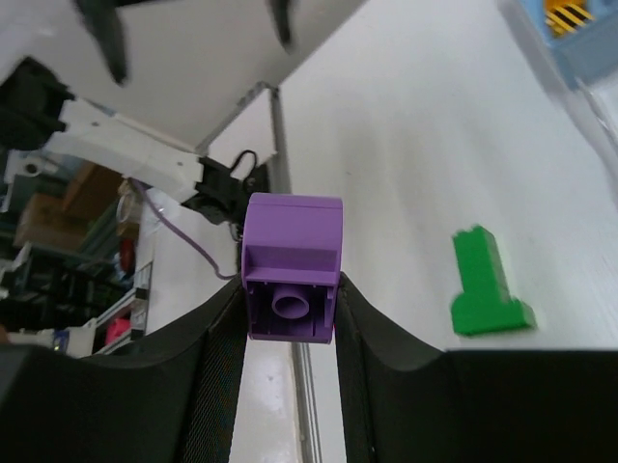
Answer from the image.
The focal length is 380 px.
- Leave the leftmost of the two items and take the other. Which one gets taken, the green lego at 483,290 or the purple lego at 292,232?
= the green lego
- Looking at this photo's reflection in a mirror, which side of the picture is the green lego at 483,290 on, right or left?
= left
